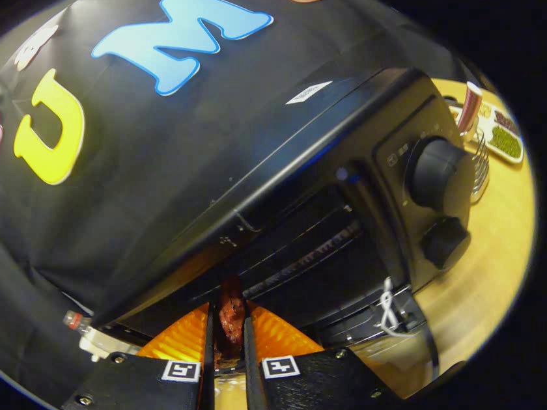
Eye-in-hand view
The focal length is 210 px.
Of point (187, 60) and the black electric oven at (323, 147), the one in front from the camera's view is the black electric oven at (323, 147).
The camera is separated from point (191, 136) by 14.1 inches.
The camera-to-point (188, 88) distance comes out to 12.3 inches.
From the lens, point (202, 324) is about 3.7 inches away.
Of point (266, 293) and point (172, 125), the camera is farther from point (172, 125).
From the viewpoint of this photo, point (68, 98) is 9.4 inches away.
